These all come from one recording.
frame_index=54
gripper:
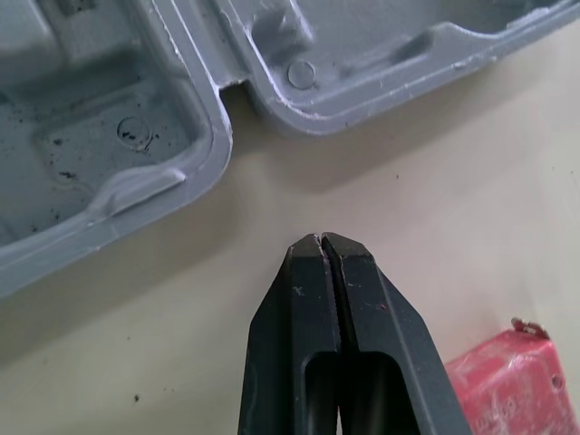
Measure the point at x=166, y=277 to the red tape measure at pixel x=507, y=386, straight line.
Just about 101 mm.
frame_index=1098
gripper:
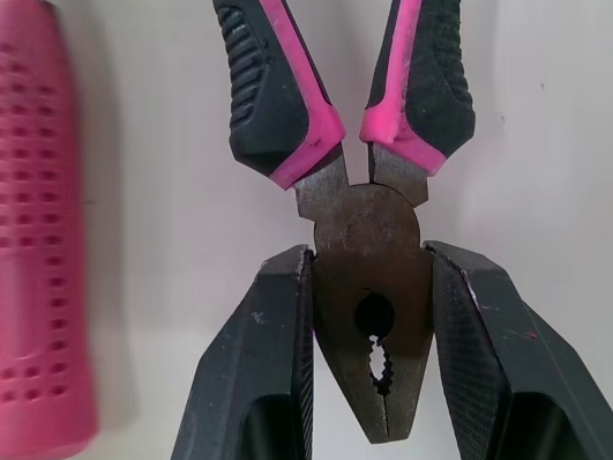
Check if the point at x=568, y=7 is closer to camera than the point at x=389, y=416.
no
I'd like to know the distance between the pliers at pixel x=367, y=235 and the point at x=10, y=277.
Close to 79 mm.
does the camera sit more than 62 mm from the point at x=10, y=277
yes
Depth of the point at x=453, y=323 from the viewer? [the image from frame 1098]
79 mm or so.
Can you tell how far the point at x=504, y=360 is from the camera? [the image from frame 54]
Maybe 105 mm.
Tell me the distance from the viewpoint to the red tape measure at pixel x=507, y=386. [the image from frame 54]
Around 103 mm.
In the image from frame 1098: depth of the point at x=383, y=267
The point at x=383, y=267 sits about 91 mm away.
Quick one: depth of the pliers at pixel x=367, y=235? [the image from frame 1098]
The camera is 90 mm from the pliers at pixel x=367, y=235.
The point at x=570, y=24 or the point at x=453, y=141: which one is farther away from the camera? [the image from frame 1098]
The point at x=570, y=24 is deeper.
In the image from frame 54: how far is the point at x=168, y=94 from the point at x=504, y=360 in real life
About 119 mm.
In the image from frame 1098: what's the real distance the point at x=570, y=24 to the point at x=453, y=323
About 89 mm, straight-line.
